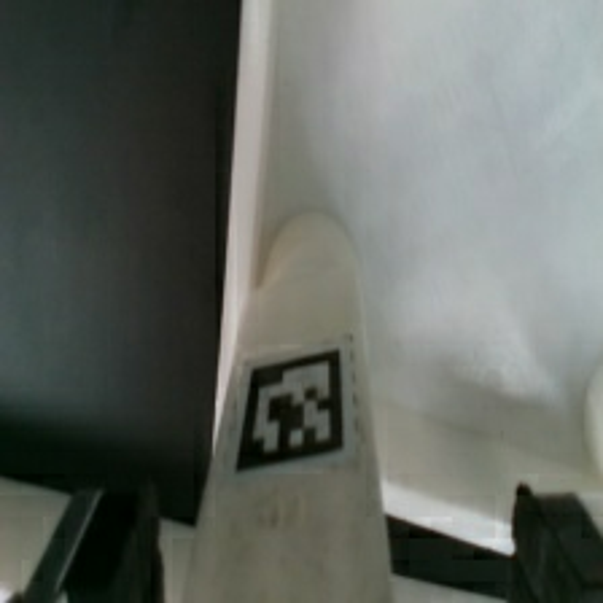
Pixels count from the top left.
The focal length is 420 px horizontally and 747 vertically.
Seen from the camera, the spot at pixel (464, 133) lies at a depth of 13.1 cm.
The picture puts the spot at pixel (512, 154) at a depth of 13.2 cm.
Of the two, the spot at pixel (267, 327) and the spot at pixel (95, 555), the farther is the spot at pixel (267, 327).
As the crow flies, the spot at pixel (125, 507) to the spot at pixel (464, 133) is 11.0 cm.
Of the spot at pixel (125, 507) and the spot at pixel (437, 176), the one sitting further away is the spot at pixel (437, 176).
The camera's distance to the spot at pixel (550, 332) comes out to 14.7 cm.
The spot at pixel (267, 327) and the spot at pixel (550, 332) sit about 10.2 cm from each other.
Straight-line distance, the spot at pixel (512, 154) to the spot at pixel (95, 555): 12.6 cm.
